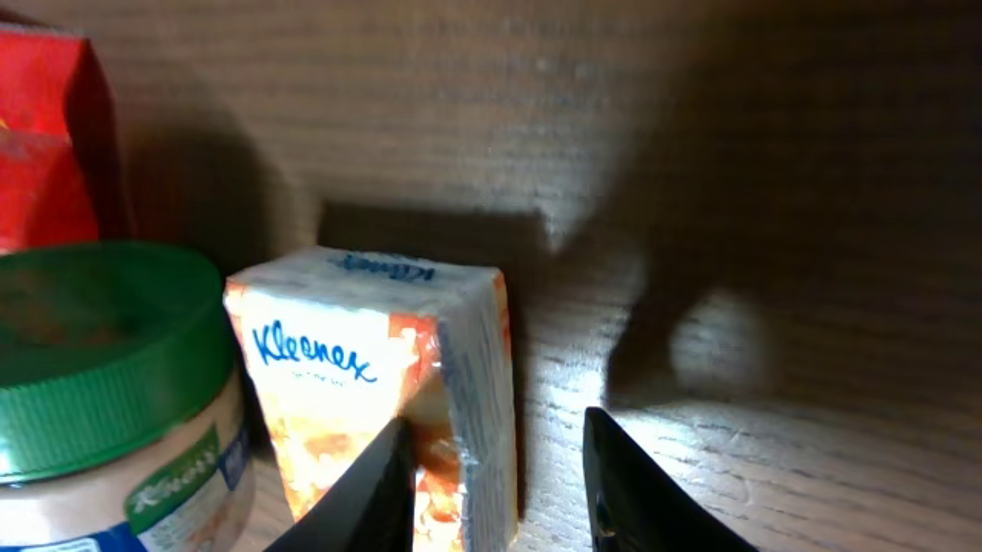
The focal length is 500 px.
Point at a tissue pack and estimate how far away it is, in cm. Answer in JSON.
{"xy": [376, 361], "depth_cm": 9.1}
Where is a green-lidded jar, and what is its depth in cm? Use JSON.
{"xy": [106, 345], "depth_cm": 10.3}
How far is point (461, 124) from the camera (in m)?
0.092
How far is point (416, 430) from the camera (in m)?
0.095
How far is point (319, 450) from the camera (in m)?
0.107
